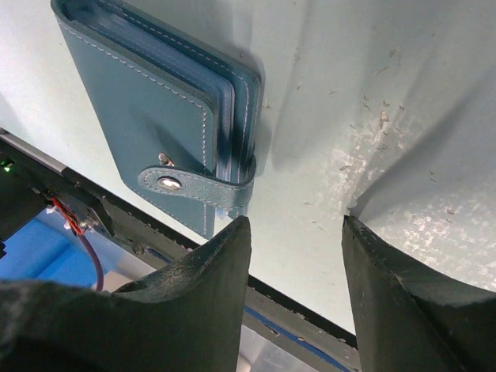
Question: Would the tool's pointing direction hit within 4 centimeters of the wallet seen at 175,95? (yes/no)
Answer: no

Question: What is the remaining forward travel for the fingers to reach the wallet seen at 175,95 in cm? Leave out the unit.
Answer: 1.0

